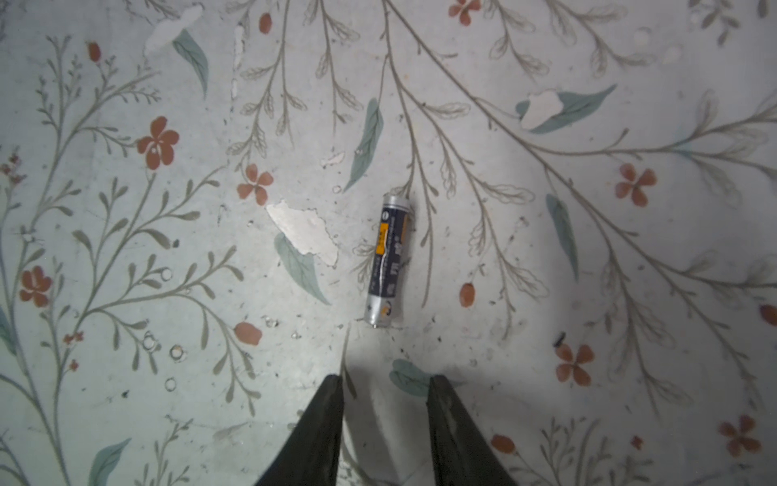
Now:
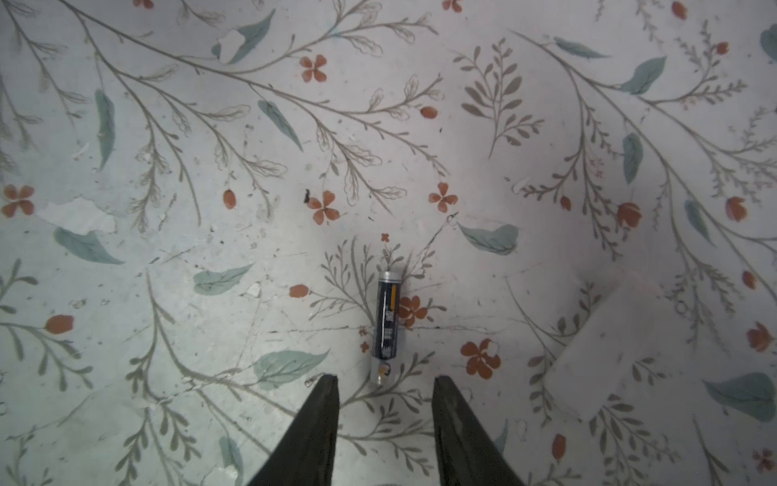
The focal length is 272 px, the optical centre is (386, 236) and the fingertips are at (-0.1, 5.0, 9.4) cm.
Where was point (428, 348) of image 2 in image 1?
out of view
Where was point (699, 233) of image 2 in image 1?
out of view
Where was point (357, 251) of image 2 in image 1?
[594, 439]
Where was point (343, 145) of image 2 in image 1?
[632, 300]
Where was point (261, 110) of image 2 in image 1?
[546, 206]
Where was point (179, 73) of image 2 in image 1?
[469, 118]
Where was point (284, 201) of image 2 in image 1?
[529, 331]
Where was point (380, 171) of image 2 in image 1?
[667, 356]
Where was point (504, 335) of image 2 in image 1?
out of view
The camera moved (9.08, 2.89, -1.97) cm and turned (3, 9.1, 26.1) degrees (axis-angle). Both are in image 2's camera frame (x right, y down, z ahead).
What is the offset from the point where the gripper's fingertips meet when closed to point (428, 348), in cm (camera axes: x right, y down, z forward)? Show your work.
Match in image 1: out of view, so can't triangulate
Depth ~ 11.9 cm
Right of the camera ~ 1.9 cm
Down from the camera ~ 4.6 cm
Offset = (right, down, depth) - fingertips = (1.9, 4.6, 11.9) - (-0.1, 5.0, 9.4) = (2.0, -0.4, 2.5) cm
Would the fingertips close on that exact spot? no
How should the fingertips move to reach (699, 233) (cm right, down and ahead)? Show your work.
Match in image 1: out of view, so can't triangulate
Depth ~ 12.8 cm
Right of the camera = (x - centre x) * depth / focal length = (699 - 386) * 12.8 / 272 = 14.7 cm
Down from the camera = (y - centre y) * depth / focal length = (233 - 236) * 12.8 / 272 = -0.1 cm
Offset = (right, down, depth) - fingertips = (14.7, -0.1, 12.8) - (-0.1, 5.0, 9.4) = (14.8, -5.1, 3.4) cm
Would the fingertips close on that exact spot? no
